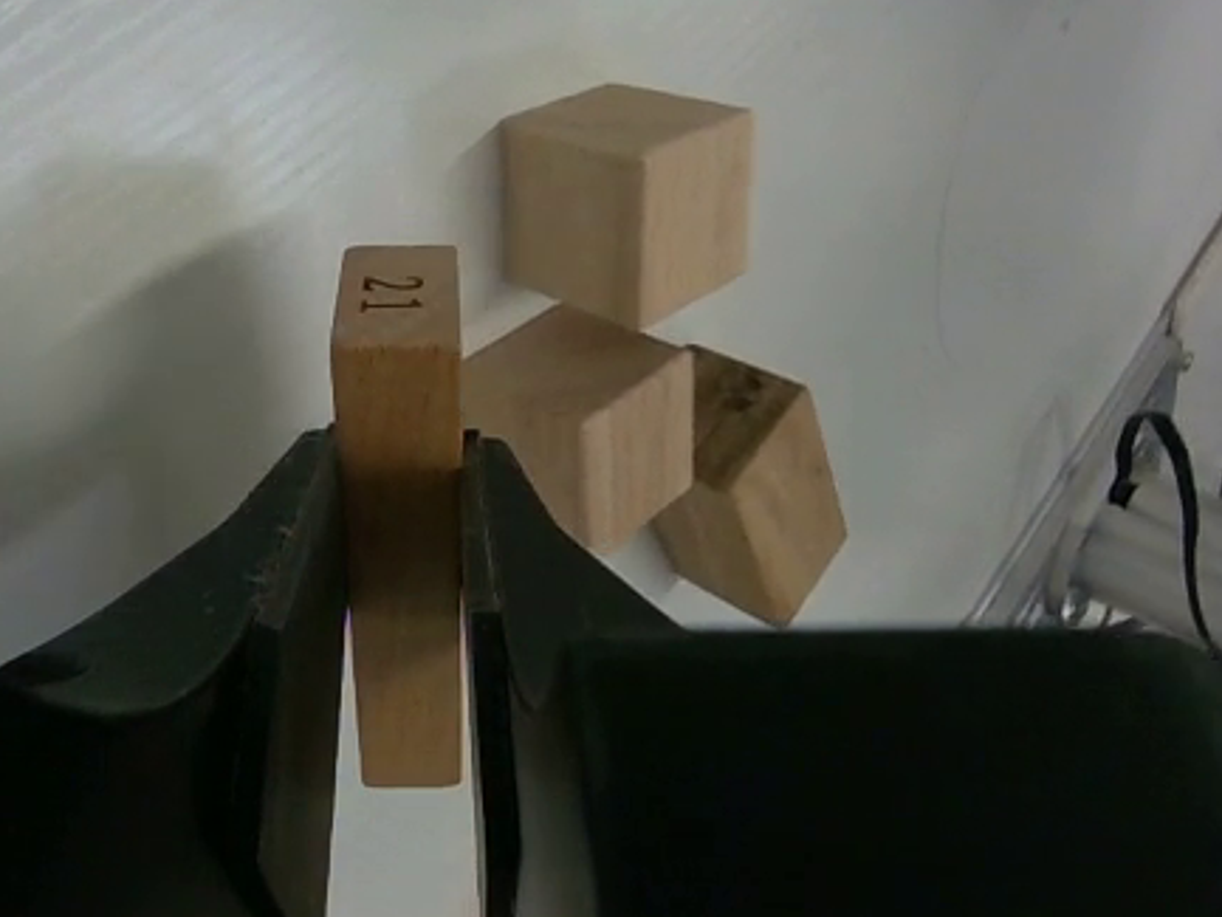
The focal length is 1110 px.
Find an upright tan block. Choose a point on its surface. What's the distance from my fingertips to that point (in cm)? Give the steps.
Where the fingertips would meet: at (403, 461), depth ≈ 14.9 cm
Upright tan block: at (396, 351), depth ≈ 12.1 cm
Forward = object depth − fingertip depth = 12.1 − 14.9 = -2.8 cm
Right of the fingertips ≈ 0.0 cm
Down from the fingertips ≈ -1.5 cm
Straight-line distance = √(forward² + right² + down²) = √((-2.8)² + 0.0² + (-1.5)²) = 3.2 cm
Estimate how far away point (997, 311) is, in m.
0.376
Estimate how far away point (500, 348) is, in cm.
18.5
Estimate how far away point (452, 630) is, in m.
0.136
